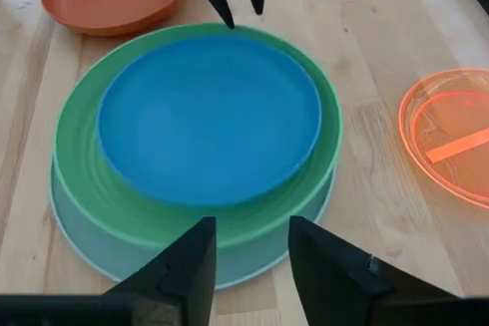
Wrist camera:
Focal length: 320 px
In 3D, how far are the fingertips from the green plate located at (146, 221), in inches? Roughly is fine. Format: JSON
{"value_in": 6}
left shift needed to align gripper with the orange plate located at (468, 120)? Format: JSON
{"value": false}
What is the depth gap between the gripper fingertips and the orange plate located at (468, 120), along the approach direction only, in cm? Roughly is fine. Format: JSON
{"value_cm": 21}
